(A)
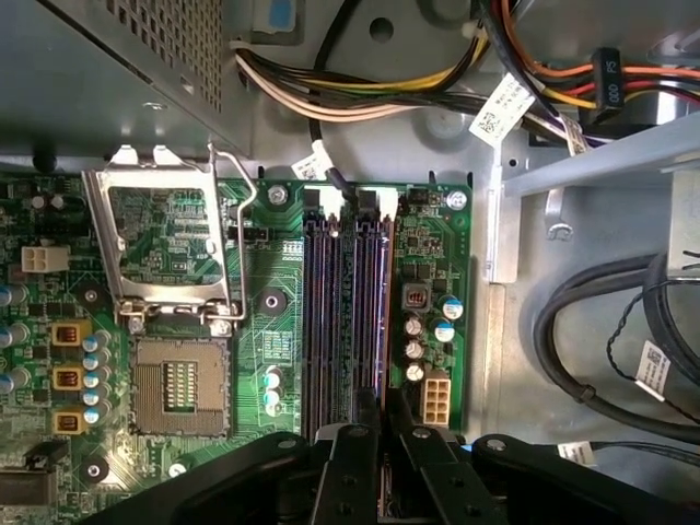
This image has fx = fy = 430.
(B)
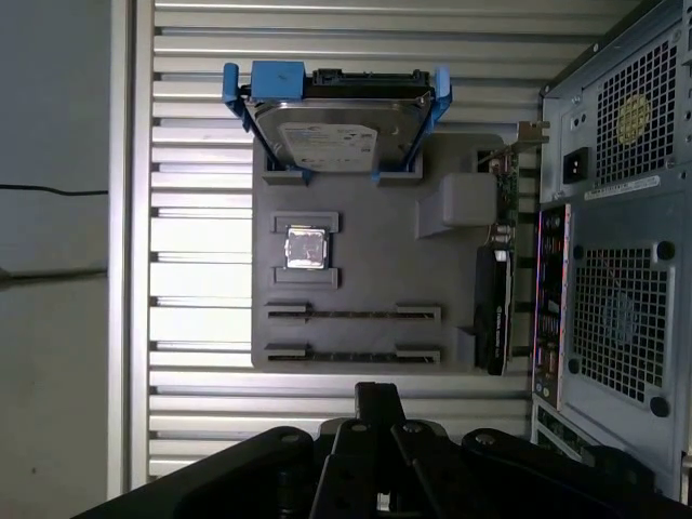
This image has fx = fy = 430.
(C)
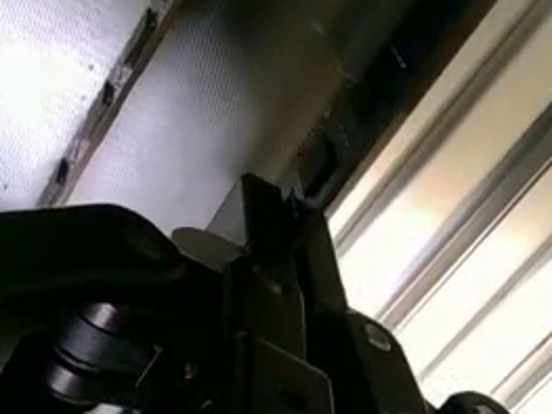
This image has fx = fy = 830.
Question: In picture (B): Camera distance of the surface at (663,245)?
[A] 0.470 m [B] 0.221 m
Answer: [B] 0.221 m

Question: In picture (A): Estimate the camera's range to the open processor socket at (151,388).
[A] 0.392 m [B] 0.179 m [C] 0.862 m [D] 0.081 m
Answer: [B] 0.179 m

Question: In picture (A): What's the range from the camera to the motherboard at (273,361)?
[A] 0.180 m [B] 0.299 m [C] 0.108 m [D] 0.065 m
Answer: [A] 0.180 m

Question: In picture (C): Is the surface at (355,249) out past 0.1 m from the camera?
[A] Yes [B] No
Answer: [A] Yes

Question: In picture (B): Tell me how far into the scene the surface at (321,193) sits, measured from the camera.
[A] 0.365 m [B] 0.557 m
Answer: [A] 0.365 m

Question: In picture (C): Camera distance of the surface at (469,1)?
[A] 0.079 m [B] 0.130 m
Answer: [B] 0.130 m

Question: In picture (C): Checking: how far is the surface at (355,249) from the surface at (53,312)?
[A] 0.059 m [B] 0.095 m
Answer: [B] 0.095 m

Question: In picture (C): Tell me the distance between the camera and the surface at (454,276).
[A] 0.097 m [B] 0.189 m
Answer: [B] 0.189 m

